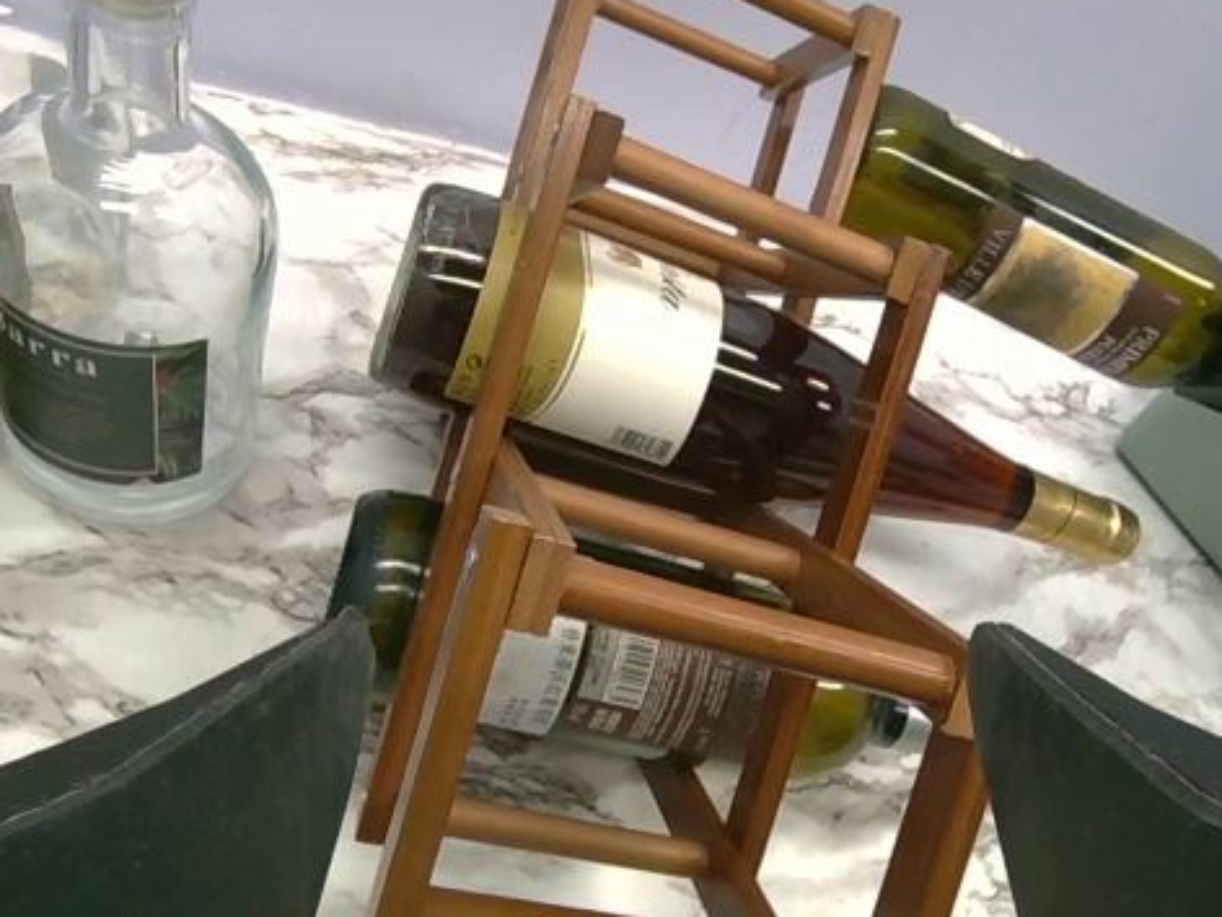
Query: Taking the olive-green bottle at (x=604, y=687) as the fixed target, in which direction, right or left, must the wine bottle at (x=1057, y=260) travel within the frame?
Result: Left.
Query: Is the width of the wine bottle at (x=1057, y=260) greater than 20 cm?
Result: No.
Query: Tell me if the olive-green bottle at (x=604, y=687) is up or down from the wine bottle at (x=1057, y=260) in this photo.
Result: Down.
